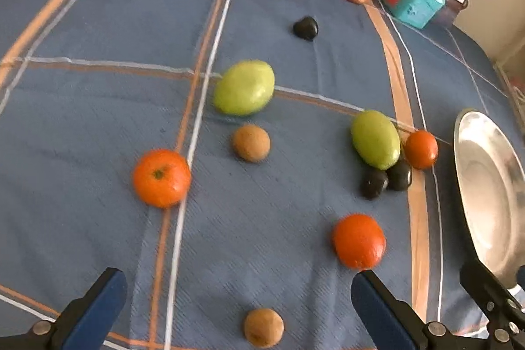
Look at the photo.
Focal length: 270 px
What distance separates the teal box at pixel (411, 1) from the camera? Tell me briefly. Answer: The teal box at pixel (411, 1) sits 27.2 cm from the camera.
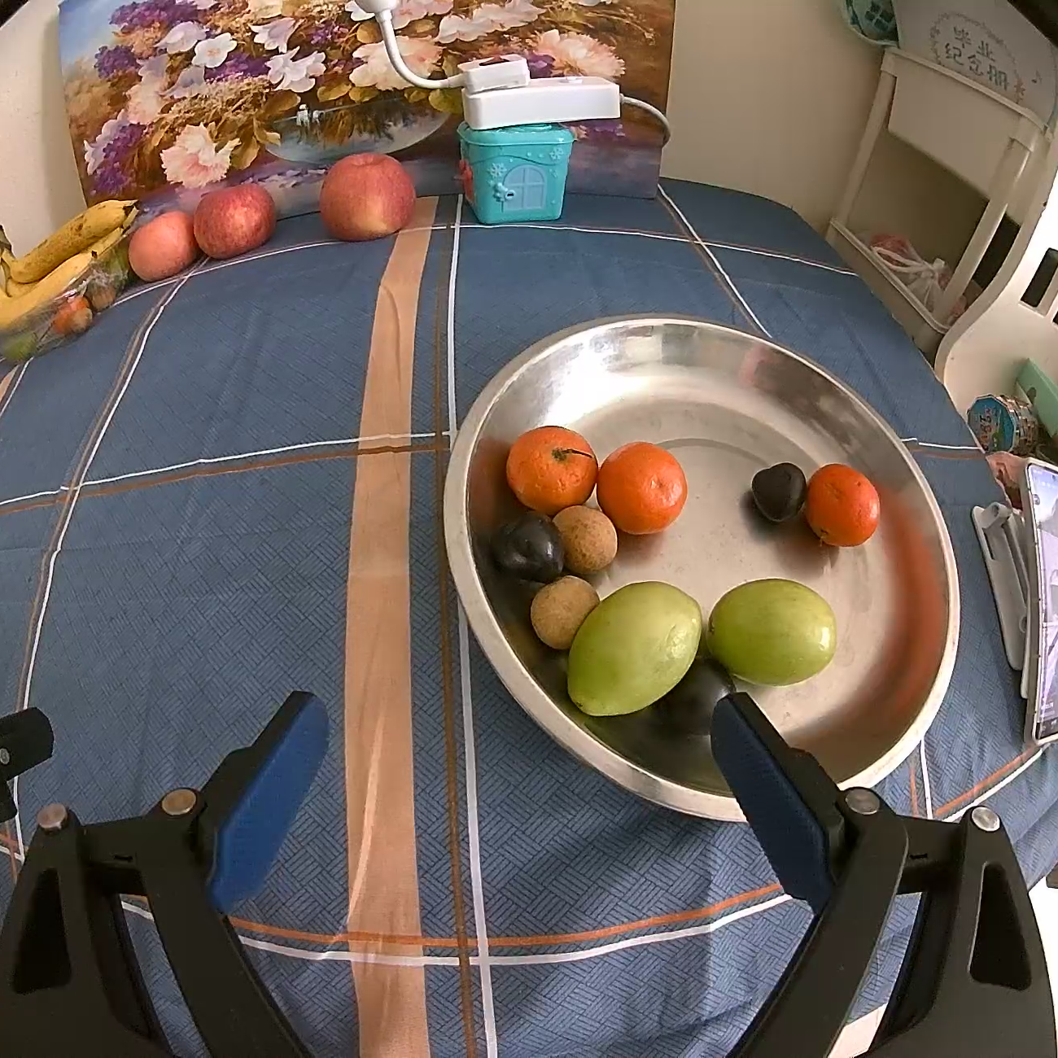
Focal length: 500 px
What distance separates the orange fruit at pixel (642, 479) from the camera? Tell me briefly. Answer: The orange fruit at pixel (642, 479) sits 18.5 cm from the camera.
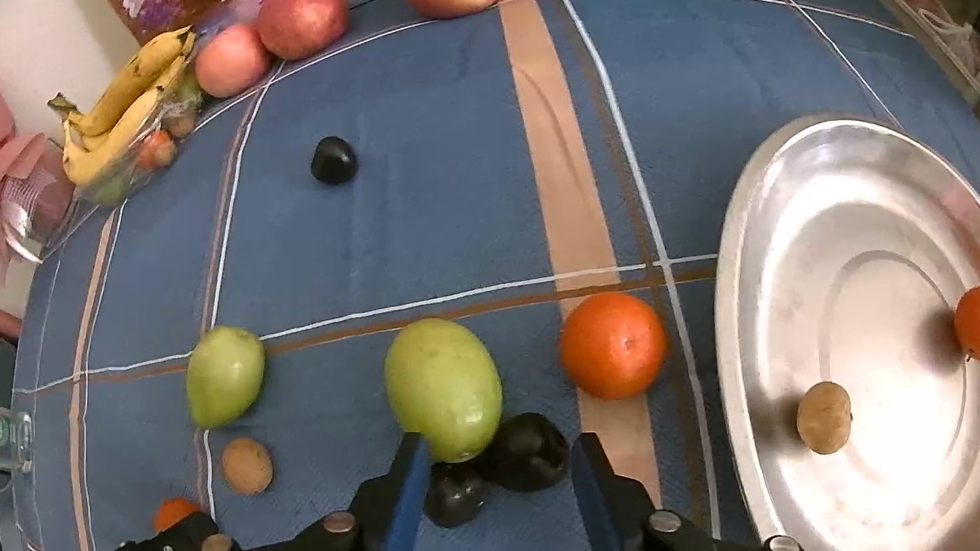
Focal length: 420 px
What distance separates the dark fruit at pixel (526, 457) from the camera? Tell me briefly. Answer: The dark fruit at pixel (526, 457) sits 13.2 cm from the camera.
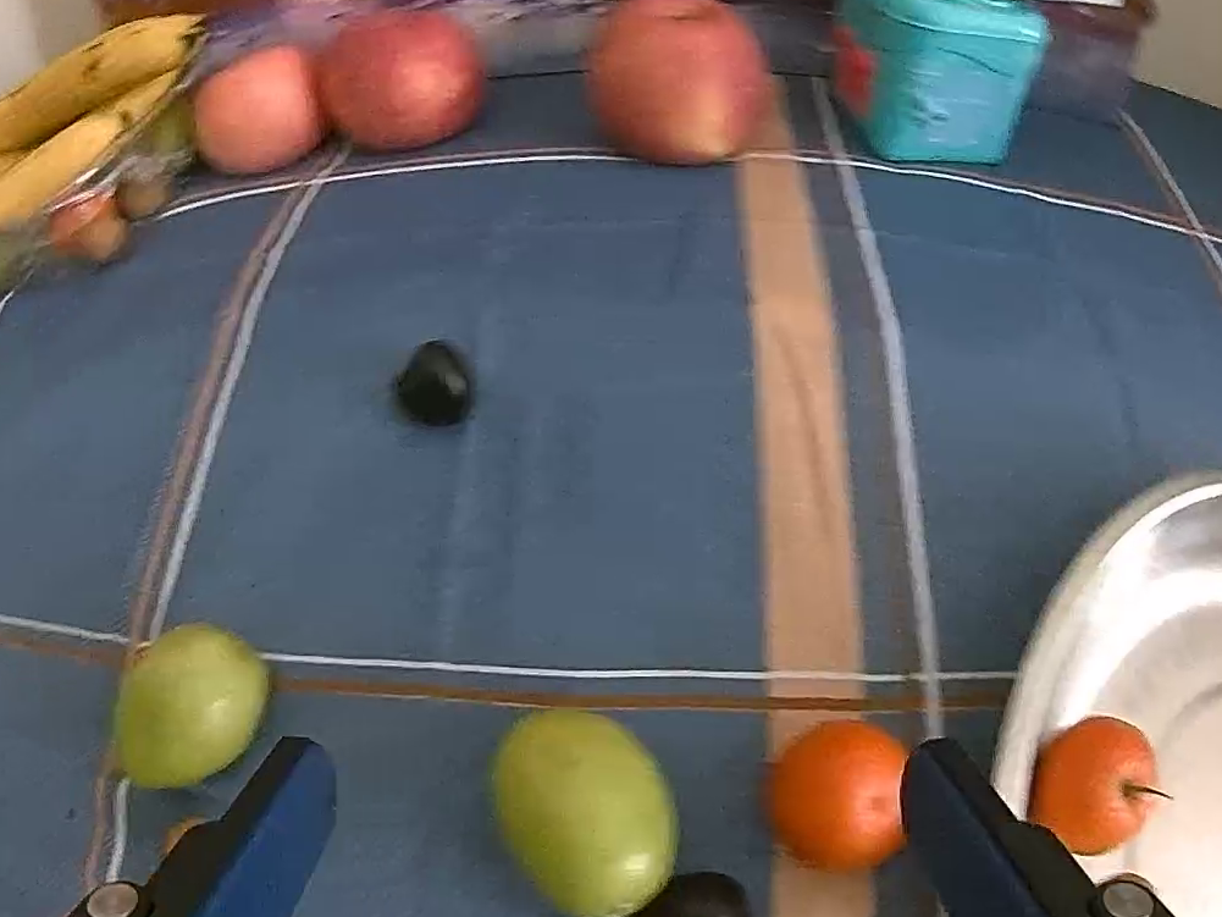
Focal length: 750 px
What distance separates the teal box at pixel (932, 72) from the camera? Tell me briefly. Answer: The teal box at pixel (932, 72) sits 24.5 cm from the camera.
